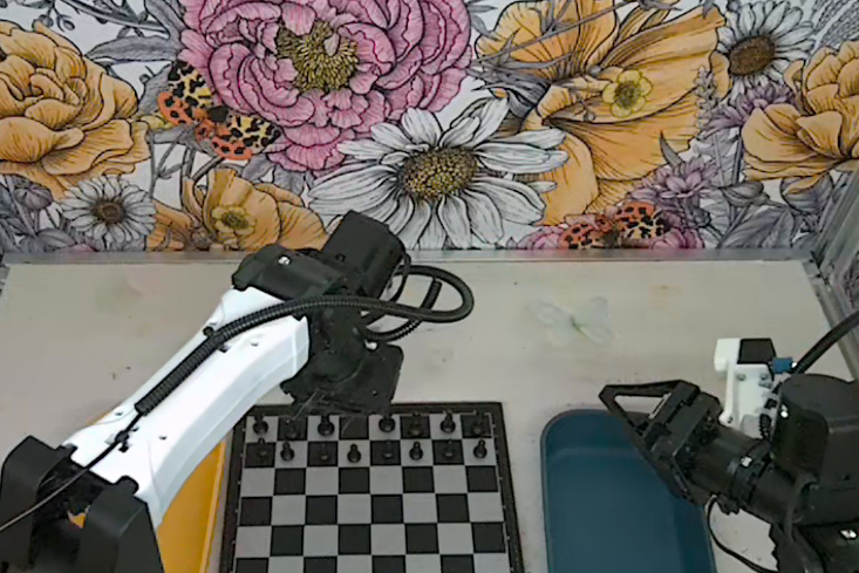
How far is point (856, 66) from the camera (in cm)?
105.4
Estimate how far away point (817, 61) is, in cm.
105.4
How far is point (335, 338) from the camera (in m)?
0.659
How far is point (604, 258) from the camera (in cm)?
128.3
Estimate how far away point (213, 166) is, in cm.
116.4
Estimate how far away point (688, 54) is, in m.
1.036
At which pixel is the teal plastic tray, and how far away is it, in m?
(628, 552), 0.932 m
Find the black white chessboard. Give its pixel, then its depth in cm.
(368, 537), 94.7 cm
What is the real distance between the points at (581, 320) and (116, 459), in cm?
77.9
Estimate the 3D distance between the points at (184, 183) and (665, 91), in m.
0.621
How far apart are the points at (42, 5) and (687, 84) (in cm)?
75.5
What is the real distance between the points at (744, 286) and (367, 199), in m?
0.535
